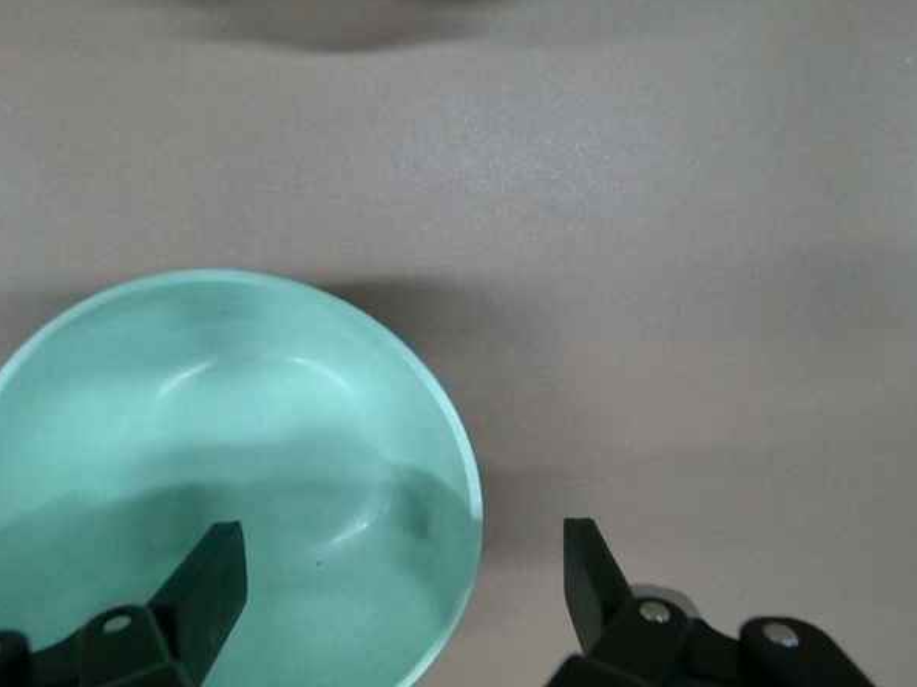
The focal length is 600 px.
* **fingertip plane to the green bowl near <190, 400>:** 3.3 centimetres
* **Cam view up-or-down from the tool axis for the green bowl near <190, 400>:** Up
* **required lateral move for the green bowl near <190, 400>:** Left
